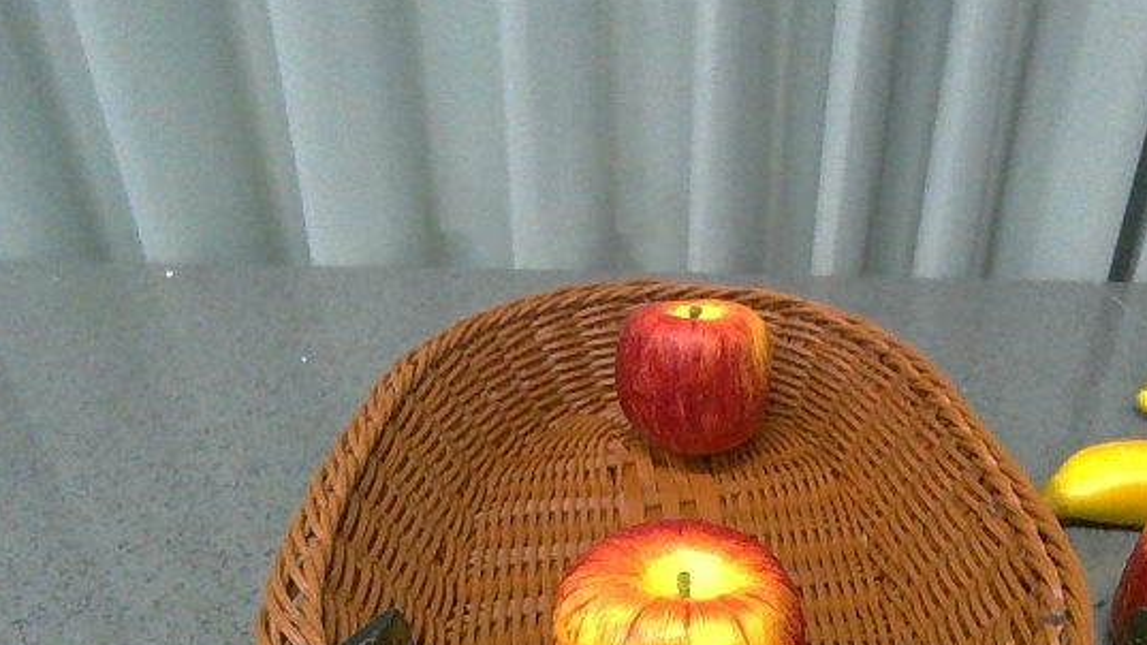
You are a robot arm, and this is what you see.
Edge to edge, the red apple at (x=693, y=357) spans 7 cm.
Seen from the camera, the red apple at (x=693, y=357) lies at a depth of 36 cm.
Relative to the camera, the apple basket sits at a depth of 39 cm.
